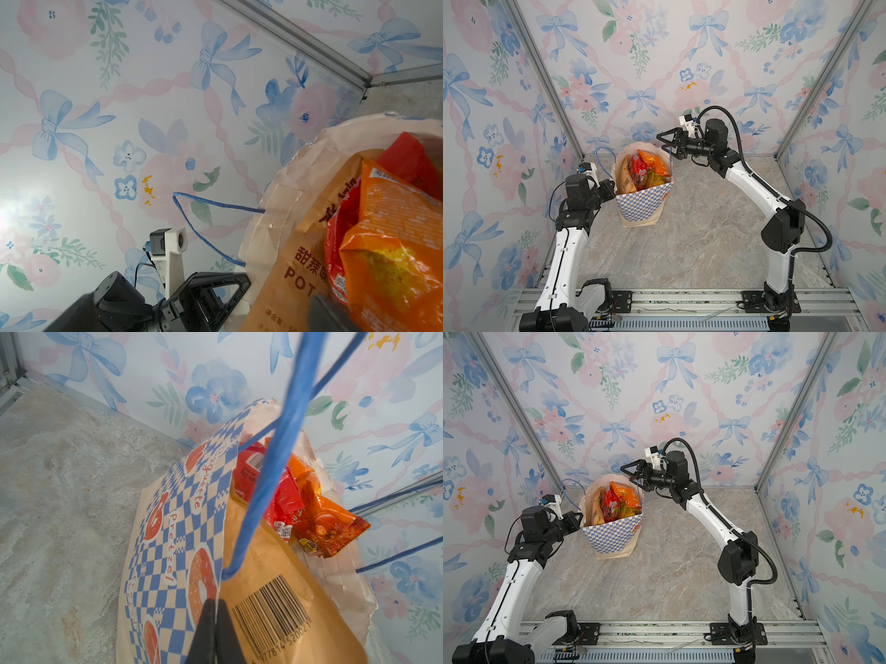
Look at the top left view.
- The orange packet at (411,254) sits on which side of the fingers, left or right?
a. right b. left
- a
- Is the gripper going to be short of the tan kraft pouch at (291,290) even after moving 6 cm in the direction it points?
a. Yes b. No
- a
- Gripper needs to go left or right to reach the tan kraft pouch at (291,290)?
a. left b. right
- b
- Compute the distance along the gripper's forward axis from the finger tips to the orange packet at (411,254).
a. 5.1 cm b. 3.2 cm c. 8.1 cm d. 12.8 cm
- a
